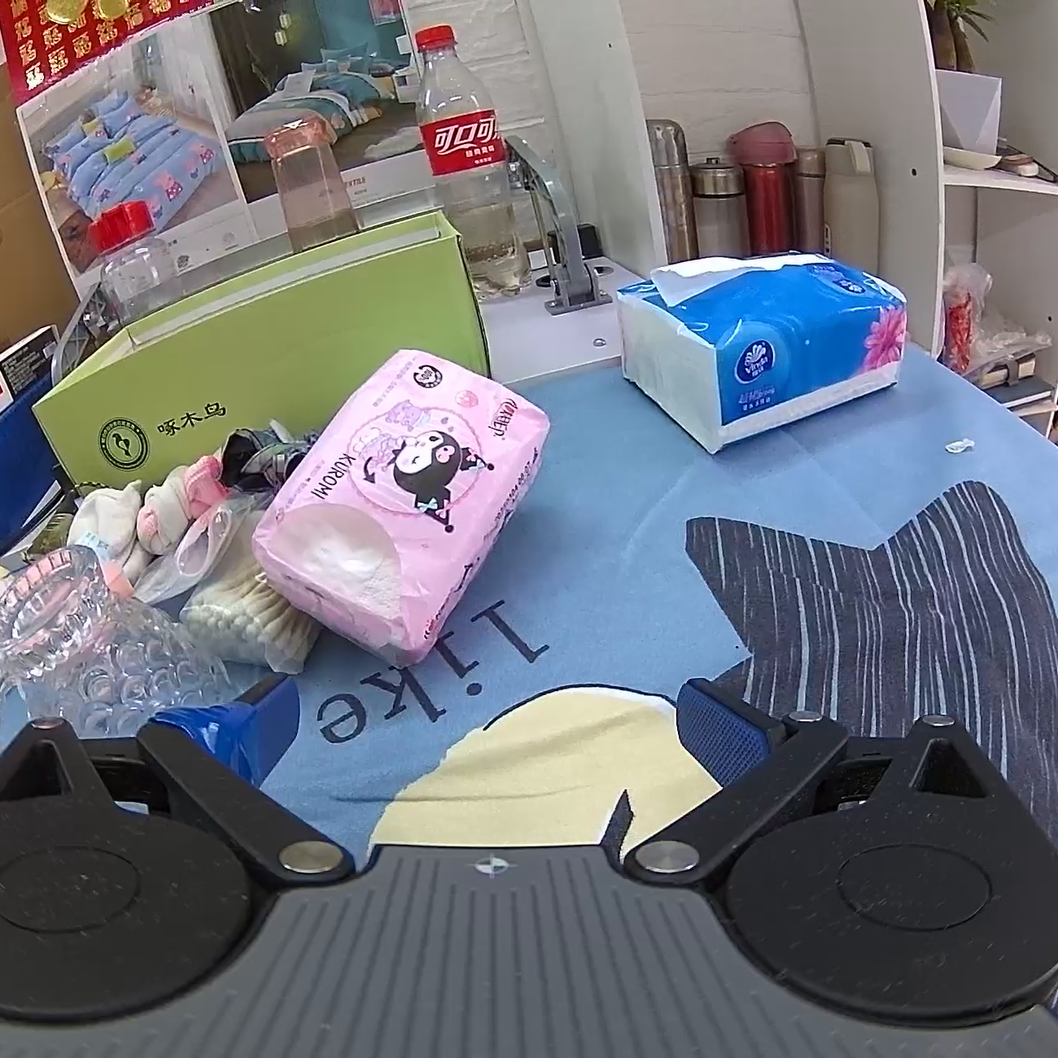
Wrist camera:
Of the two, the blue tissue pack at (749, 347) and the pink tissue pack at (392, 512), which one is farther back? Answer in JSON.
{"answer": "blue tissue pack"}
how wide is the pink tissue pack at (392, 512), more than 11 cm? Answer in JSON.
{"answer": false}
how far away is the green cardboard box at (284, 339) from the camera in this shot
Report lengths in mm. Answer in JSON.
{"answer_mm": 300}
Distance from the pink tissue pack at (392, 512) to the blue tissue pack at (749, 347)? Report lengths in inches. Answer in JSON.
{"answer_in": 6.5}
